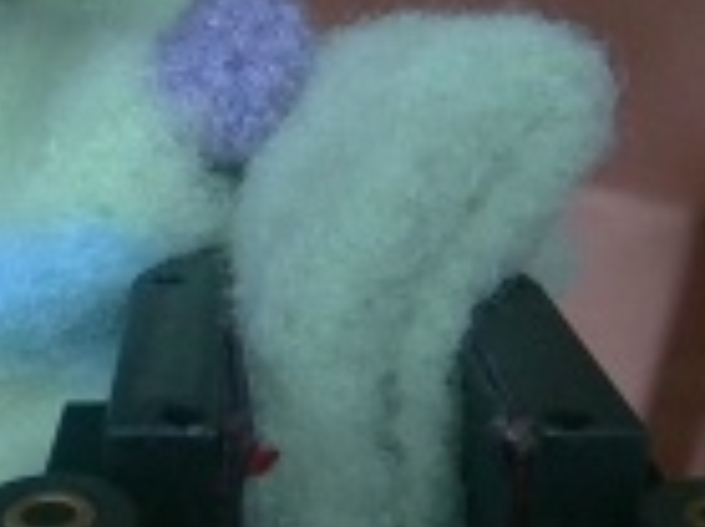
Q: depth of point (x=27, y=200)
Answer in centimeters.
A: 9.9 cm.
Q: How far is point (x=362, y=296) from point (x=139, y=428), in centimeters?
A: 2.2 cm.
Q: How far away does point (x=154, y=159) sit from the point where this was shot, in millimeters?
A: 101 mm.
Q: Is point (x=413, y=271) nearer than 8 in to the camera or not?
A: Yep.
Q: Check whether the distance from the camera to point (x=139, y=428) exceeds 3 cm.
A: Yep.
